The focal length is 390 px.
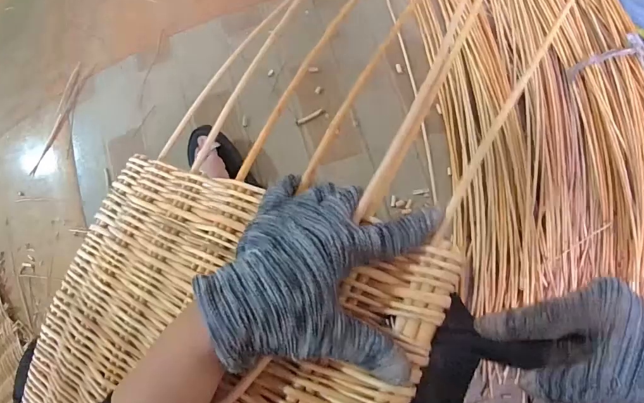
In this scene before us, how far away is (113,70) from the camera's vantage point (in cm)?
72.3

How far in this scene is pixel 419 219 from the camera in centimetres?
22.9

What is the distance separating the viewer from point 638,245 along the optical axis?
0.49 metres

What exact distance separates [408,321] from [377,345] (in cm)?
2.9

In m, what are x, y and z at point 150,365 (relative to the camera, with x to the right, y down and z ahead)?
(-0.106, 0.097, 0.206)

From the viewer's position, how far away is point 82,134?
0.71 m

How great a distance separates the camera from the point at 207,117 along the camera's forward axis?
760 mm

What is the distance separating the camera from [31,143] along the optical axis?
733mm

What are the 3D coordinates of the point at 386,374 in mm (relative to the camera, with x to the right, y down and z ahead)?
(36, 93, 195)

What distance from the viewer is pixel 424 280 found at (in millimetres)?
225

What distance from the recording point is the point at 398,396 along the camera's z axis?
205 millimetres

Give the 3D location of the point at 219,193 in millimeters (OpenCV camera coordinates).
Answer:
(-84, -8, 315)

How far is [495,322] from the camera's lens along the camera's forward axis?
0.653 ft
